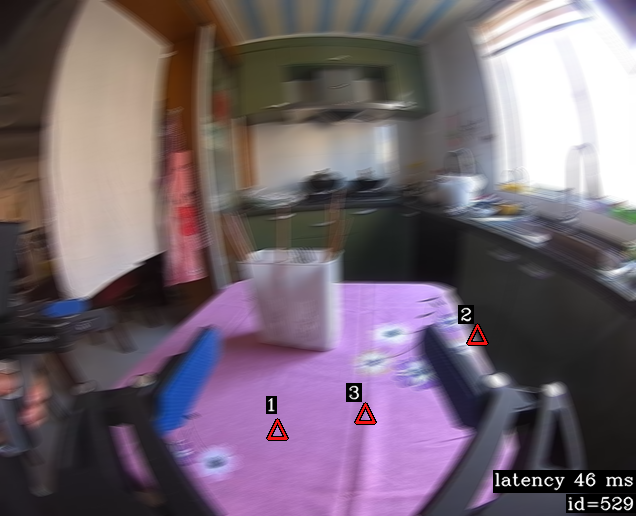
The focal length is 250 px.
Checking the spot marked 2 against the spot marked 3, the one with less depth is the spot marked 3.
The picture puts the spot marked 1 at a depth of 24.4 cm.
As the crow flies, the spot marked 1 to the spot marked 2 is 106.3 cm.
